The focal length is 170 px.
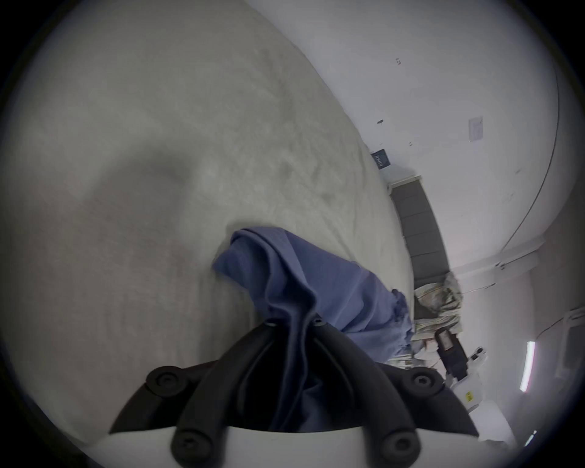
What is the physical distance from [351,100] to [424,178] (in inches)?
37.09

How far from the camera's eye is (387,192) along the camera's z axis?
1.091 meters

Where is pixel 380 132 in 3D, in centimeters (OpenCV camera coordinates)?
(59.3, -69.2, 95.1)

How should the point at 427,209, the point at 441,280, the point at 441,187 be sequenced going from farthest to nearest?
the point at 441,187 > the point at 427,209 > the point at 441,280

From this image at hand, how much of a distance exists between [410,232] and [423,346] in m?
1.939

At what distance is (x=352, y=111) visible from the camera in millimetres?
857

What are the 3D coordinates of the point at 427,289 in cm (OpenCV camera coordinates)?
(77.9, 31.6, 77.6)

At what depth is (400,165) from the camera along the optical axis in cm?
114.9

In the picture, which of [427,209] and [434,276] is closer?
[434,276]

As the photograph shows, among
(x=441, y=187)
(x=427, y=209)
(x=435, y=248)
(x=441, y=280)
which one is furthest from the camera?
(x=441, y=187)

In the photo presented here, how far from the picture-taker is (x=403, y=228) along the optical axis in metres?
1.069

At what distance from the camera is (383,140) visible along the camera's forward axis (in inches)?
39.46

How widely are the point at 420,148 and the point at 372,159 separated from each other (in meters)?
0.461

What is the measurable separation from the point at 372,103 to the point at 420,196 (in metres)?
0.757

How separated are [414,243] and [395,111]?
87.0 cm

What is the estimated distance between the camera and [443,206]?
1417 millimetres

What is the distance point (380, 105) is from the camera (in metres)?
0.780

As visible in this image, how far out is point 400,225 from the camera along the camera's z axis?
108.7cm

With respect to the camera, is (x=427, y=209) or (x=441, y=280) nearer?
(x=441, y=280)

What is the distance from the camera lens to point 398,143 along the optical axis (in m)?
0.986

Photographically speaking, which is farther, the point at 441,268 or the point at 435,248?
the point at 435,248

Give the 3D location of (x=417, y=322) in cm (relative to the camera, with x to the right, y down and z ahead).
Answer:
(70.6, 49.5, 73.4)

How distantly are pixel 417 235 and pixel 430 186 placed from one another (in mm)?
679
